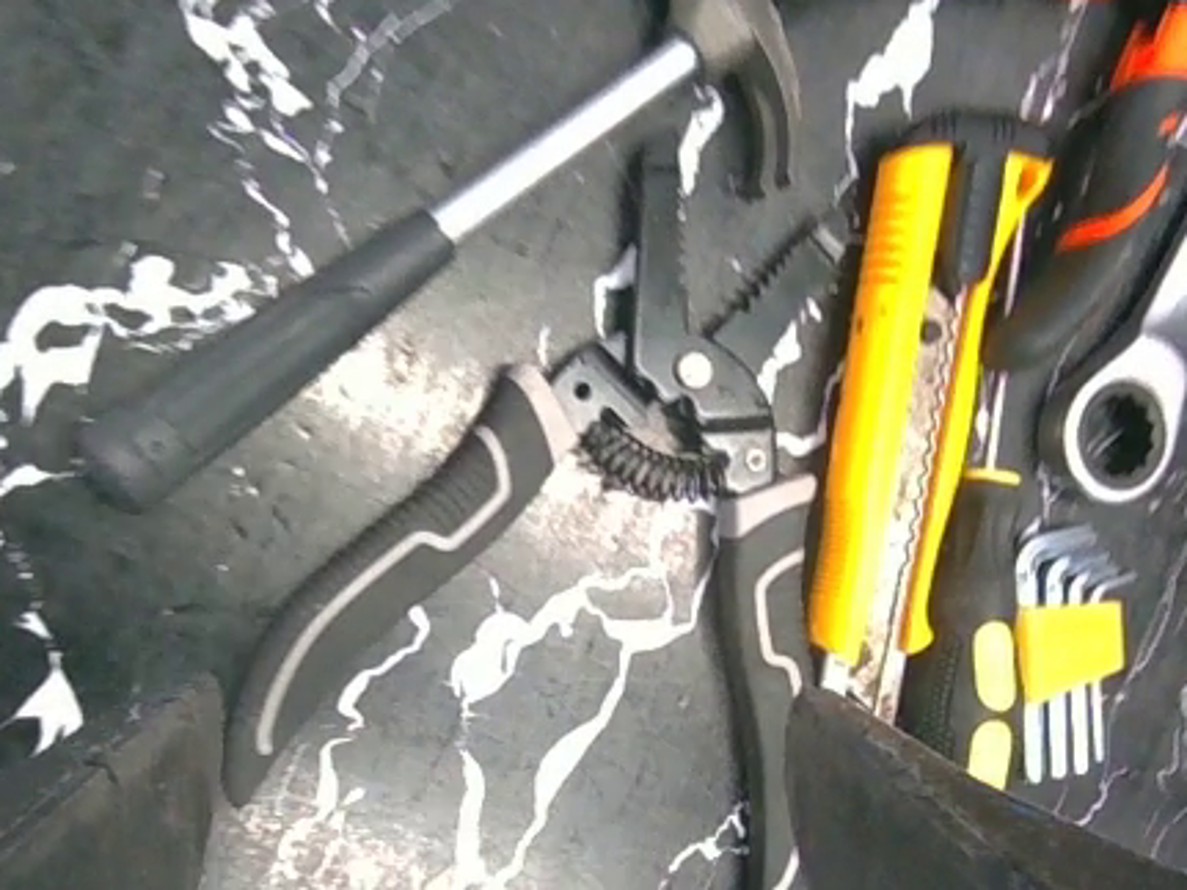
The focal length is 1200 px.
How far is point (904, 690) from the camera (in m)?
0.265
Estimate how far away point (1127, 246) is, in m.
0.255
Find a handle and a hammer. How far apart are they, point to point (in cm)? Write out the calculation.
Handle: at (152, 442), depth: about 21.9 cm
Hammer: at (370, 282), depth: about 22.6 cm
Difference in the image plane: about 5.0 cm
Depth difference = 22.6 - 21.9 = 0.7 cm
Straight-line distance = sqrt(difference in the image plane^2 + depth difference^2) = sqrt(5.0^2 + 0.7^2) = 5.0 cm
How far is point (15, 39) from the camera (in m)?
0.218
